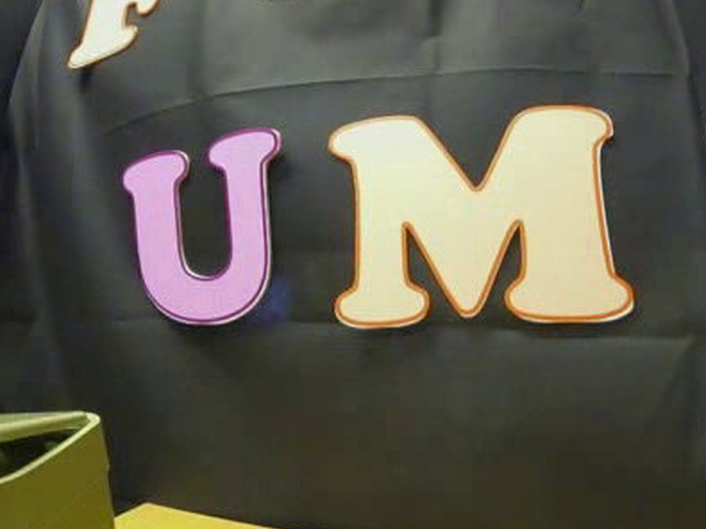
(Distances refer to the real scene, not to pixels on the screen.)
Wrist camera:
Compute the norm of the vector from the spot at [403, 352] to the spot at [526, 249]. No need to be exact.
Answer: It's about 21cm.
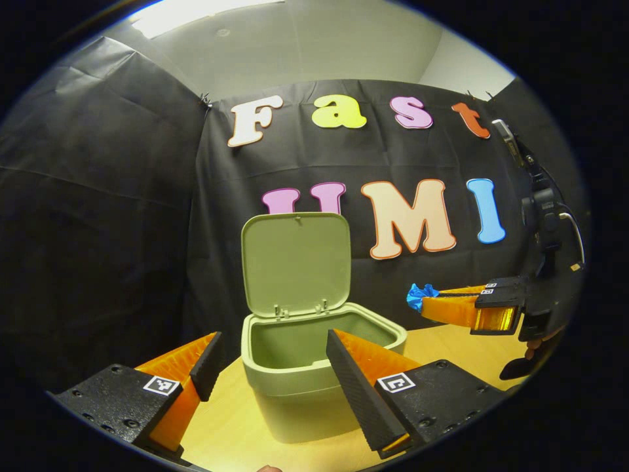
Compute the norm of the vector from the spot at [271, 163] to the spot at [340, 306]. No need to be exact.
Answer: It's about 65cm.
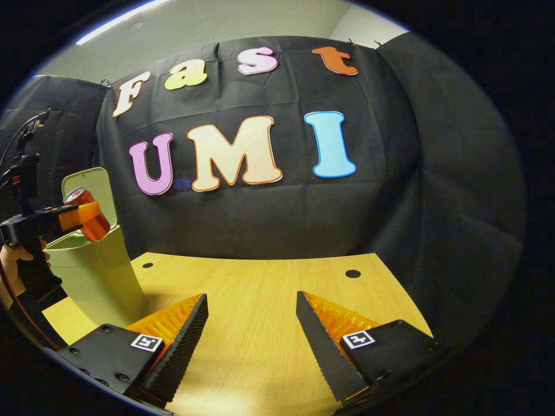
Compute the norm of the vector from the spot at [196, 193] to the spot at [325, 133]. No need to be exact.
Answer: It's about 59cm.
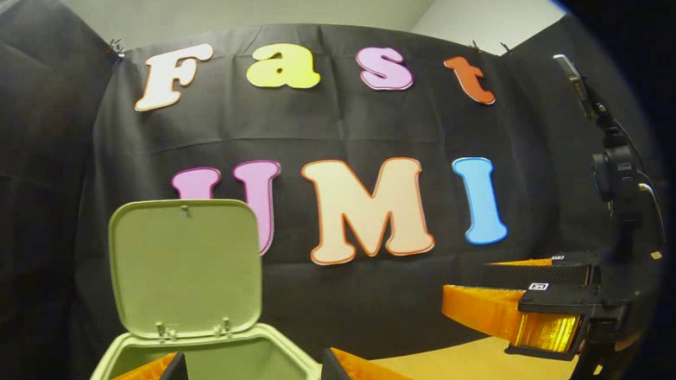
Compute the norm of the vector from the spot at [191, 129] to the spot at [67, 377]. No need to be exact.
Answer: It's about 95cm.
